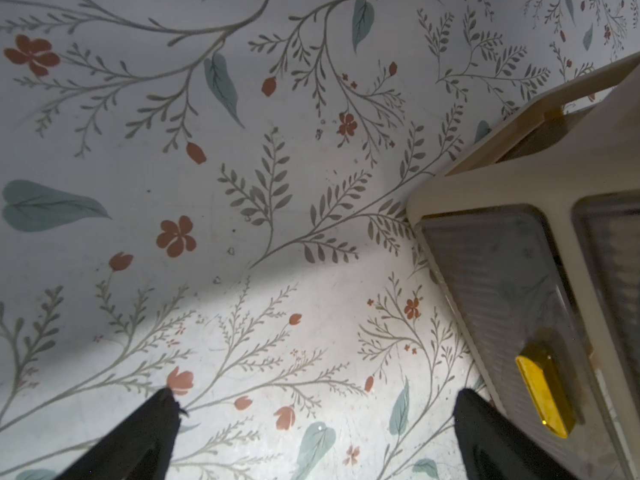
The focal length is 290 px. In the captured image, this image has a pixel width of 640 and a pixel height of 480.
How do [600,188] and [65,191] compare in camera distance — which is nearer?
[600,188]

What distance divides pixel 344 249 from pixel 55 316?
0.429 ft

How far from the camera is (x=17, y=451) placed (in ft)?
0.34

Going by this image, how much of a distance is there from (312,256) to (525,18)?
26.7 cm

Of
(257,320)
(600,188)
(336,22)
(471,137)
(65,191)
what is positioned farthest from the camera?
(471,137)

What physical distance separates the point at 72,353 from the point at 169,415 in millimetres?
55

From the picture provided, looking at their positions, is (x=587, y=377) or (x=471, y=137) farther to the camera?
(x=471, y=137)

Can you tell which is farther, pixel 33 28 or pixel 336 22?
pixel 336 22

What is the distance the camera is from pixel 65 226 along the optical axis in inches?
4.35

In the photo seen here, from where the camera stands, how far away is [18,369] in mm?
104

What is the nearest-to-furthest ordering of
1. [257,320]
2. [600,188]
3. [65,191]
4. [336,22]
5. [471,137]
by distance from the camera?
1. [600,188]
2. [65,191]
3. [257,320]
4. [336,22]
5. [471,137]

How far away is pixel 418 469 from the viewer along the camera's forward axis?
18.7cm

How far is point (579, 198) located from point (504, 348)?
99 mm

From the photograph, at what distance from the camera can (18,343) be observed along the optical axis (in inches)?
4.11

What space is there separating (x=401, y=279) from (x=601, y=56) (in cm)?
32.9

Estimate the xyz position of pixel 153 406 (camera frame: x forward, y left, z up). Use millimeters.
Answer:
(82, 48, -45)

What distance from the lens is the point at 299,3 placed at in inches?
6.10

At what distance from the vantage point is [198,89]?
0.13 metres

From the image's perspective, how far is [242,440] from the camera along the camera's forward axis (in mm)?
139

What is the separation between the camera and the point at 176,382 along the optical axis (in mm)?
127

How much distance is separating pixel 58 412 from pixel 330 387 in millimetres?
119

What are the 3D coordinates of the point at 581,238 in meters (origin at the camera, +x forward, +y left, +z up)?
(0.097, -0.086, 0.001)

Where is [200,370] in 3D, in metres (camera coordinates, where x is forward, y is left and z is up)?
(0.131, 0.055, -0.056)
